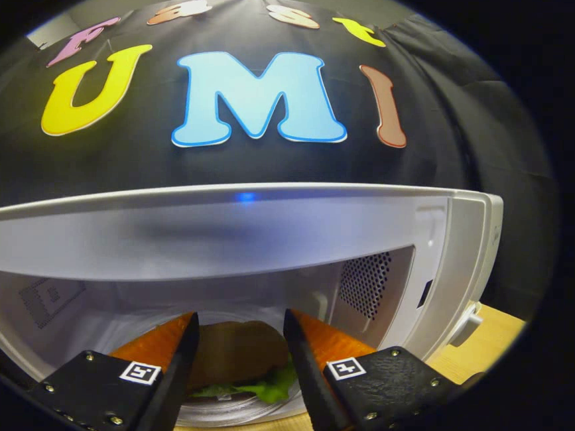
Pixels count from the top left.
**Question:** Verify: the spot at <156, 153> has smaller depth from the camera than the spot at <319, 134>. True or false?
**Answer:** true

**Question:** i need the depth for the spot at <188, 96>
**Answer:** The spot at <188, 96> sits about 13.2 inches away.

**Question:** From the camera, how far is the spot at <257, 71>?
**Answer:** Roughly 14.7 inches.

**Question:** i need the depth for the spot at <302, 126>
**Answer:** I'd estimate 16.0 inches.

